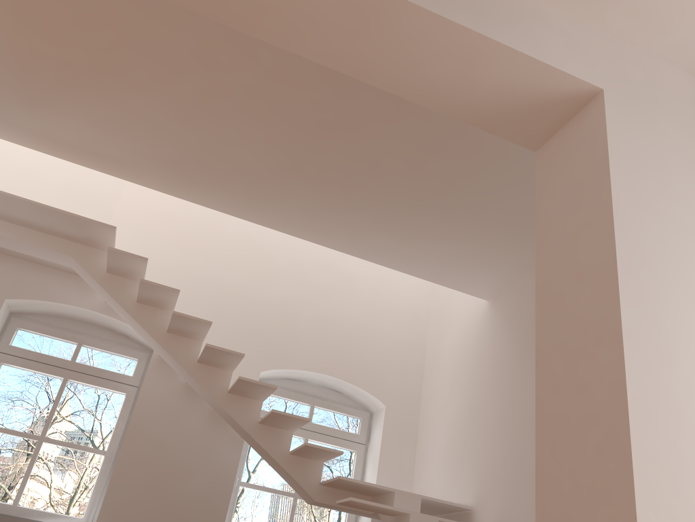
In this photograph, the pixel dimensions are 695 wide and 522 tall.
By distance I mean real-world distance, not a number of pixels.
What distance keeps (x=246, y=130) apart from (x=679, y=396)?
292cm

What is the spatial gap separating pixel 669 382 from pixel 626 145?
41.3 inches

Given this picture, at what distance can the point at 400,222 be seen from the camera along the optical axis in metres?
4.60

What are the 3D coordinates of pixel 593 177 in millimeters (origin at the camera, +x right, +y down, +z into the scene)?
(1054, -356, 2579)

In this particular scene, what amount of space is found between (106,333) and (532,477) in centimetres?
395

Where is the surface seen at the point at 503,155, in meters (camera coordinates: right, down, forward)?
(0.98, -0.66, 3.78)

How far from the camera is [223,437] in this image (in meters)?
5.32

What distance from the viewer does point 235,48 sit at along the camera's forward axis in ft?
11.1

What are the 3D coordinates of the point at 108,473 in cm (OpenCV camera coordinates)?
(-206, 182, 517)

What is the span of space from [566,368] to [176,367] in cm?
340

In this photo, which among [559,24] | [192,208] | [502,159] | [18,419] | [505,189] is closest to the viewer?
[559,24]

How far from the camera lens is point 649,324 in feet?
7.19

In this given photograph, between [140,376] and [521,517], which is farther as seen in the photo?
[140,376]

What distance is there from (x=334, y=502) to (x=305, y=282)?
229 centimetres

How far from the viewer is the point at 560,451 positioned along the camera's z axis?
2.24 metres

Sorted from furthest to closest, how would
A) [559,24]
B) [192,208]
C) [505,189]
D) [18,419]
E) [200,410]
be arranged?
[18,419]
[192,208]
[200,410]
[505,189]
[559,24]

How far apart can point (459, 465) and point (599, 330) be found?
3.18 m

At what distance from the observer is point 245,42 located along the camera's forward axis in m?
3.32

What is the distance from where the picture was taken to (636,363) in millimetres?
2088

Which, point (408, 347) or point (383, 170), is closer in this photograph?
point (383, 170)

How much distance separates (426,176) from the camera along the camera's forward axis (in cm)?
407

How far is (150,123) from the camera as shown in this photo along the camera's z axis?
13.3ft

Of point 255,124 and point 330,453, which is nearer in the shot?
point 255,124
